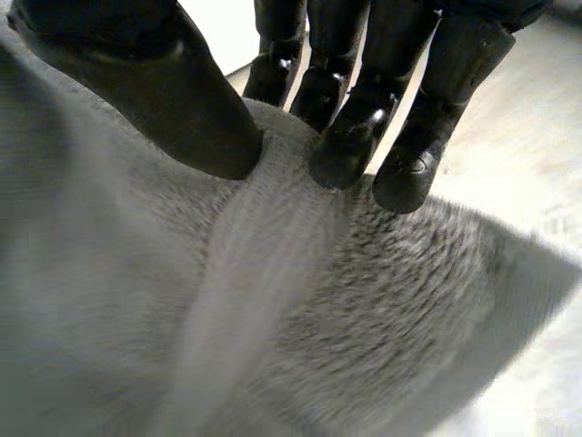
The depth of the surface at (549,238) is 64 centimetres.
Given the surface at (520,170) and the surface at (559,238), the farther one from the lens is the surface at (520,170).
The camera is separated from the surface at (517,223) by 67 centimetres.
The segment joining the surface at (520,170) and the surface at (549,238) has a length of 16 centimetres.
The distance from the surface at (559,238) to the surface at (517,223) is 7 centimetres.
